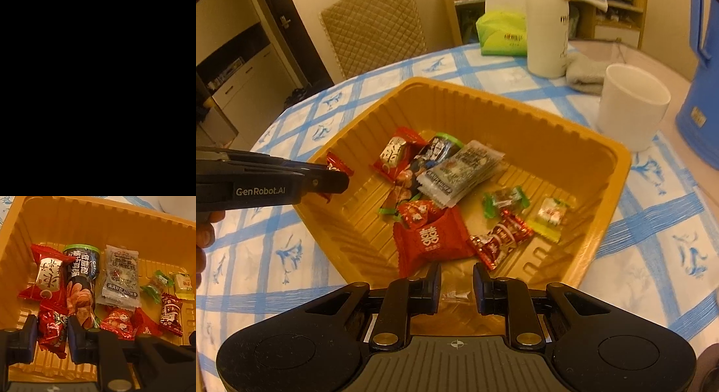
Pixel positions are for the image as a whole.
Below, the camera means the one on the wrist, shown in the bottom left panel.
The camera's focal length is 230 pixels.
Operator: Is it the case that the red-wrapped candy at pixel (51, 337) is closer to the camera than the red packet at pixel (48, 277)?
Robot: Yes.
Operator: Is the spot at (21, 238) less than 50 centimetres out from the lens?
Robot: Yes.
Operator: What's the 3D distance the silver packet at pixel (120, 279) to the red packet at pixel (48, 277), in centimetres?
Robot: Approx. 7.8 centimetres.
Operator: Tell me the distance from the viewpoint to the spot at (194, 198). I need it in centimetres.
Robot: Approx. 32.4 centimetres.
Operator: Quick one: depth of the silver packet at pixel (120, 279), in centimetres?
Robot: Approx. 24.9 centimetres.
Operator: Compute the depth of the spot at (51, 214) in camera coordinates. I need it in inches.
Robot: Approx. 10.2 inches.
